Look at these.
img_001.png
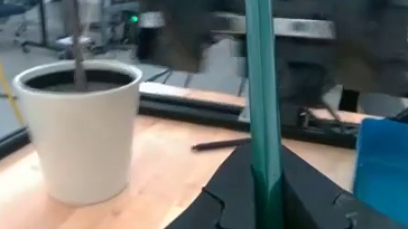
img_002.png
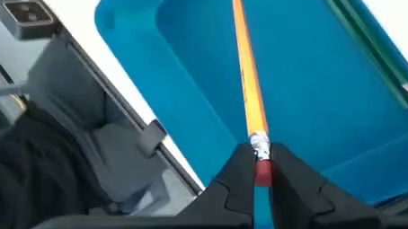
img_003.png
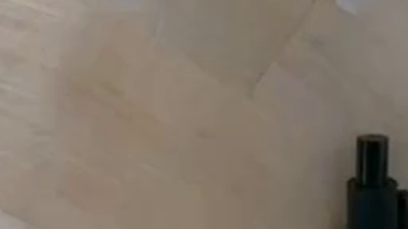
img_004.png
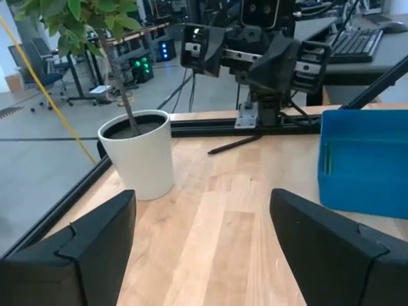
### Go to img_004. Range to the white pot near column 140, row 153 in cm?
44.8

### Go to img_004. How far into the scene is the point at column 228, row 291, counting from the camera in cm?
33.3

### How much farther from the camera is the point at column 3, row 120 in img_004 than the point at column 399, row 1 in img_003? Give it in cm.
430.0

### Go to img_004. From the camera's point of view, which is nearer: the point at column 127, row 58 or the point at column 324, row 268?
point at column 324, row 268

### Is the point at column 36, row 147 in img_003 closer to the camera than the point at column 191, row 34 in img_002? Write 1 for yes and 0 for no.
1

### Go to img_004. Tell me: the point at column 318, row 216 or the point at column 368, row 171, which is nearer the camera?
point at column 318, row 216

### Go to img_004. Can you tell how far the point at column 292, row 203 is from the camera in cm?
9.3

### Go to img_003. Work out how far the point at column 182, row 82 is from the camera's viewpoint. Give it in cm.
9.5

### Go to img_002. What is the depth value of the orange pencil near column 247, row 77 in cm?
13.5

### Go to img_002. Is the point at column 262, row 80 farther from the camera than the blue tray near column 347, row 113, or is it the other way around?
point at column 262, row 80

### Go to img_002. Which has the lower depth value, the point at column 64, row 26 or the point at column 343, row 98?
point at column 343, row 98

